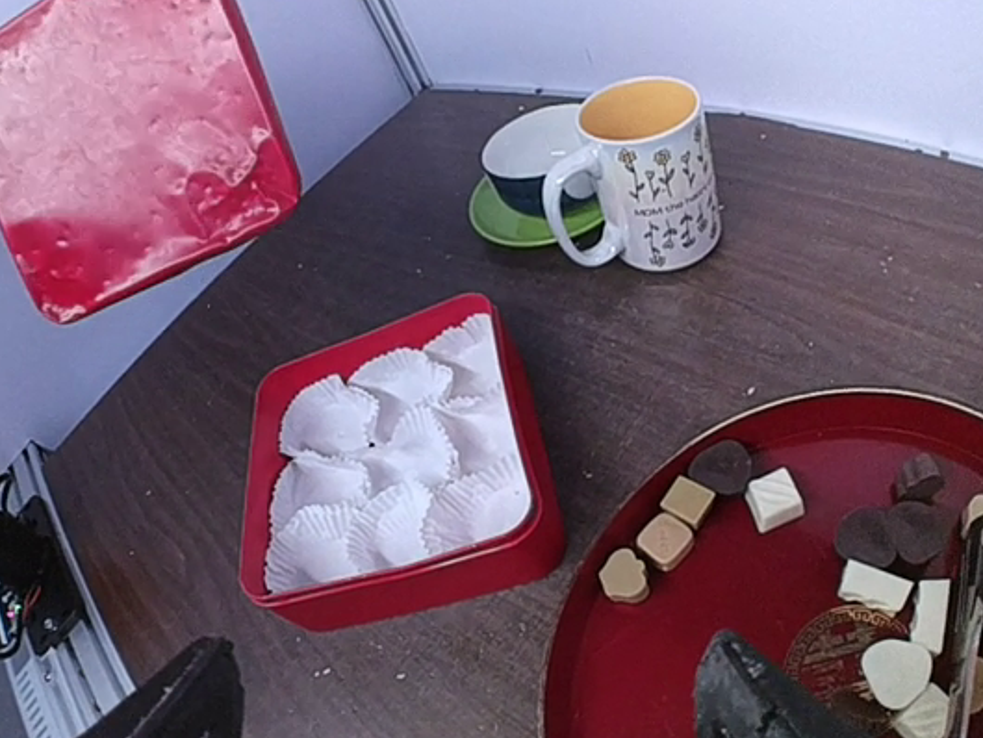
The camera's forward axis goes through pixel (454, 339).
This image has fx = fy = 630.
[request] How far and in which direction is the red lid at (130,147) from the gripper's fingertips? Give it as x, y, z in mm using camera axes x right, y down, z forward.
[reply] (-178, -159, 211)
